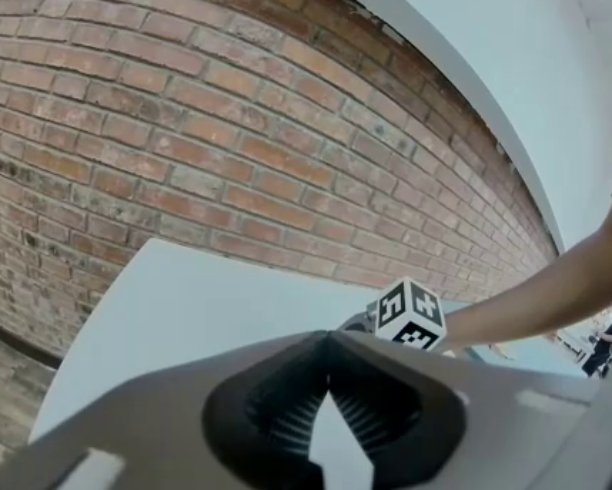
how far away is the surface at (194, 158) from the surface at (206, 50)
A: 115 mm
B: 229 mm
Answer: B: 229 mm
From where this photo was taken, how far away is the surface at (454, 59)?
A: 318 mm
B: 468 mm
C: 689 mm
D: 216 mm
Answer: A: 318 mm
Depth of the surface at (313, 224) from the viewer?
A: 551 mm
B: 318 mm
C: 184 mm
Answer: A: 551 mm
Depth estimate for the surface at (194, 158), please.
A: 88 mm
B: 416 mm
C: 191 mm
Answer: B: 416 mm
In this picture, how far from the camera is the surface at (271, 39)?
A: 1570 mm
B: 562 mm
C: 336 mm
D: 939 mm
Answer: C: 336 mm
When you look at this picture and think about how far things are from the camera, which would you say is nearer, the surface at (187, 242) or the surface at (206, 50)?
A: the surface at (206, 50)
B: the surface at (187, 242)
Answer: A: the surface at (206, 50)
